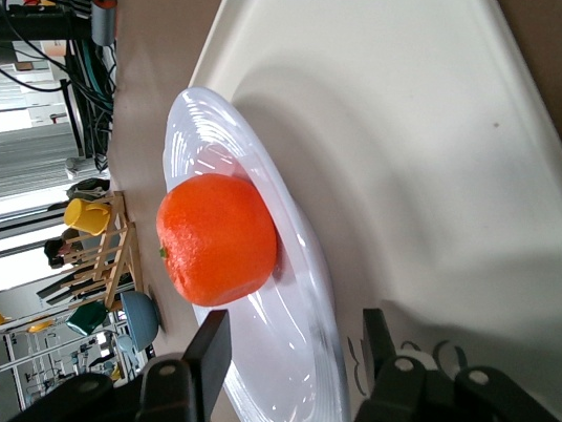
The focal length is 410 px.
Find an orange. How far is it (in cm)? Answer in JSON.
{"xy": [215, 238], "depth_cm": 20.4}
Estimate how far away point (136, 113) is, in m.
0.56
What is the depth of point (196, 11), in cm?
28.3
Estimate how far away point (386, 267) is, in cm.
16.1
